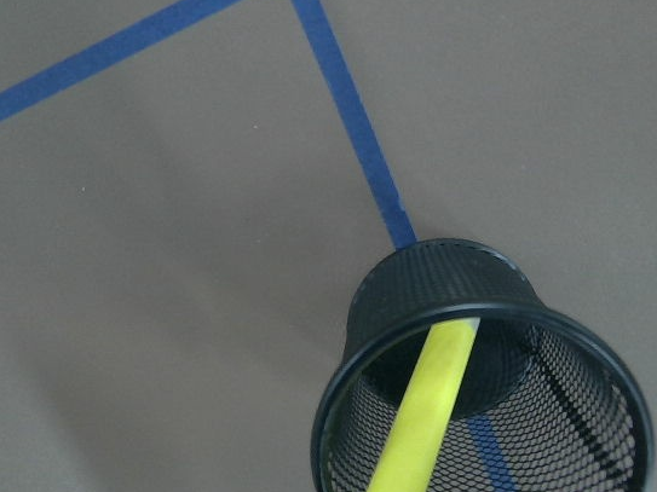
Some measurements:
The surface at (203, 158) lies at roughly 23.5 cm from the camera.
The camera sees the surface at (420, 319) at a depth of 14.9 cm.
From the lens, the surface at (266, 382) is about 25.4 cm away.
Measured point to point, the surface at (194, 392) and the surface at (266, 382) are 3.4 cm apart.
The distance between the camera and the surface at (194, 392) comes out to 25.9 cm.
The camera sees the surface at (114, 393) at a depth of 26.3 cm.
